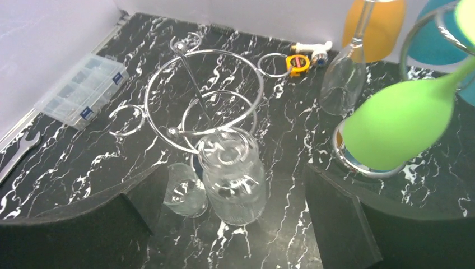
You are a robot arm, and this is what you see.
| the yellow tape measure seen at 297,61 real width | 6 cm |
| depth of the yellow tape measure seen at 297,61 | 60 cm |
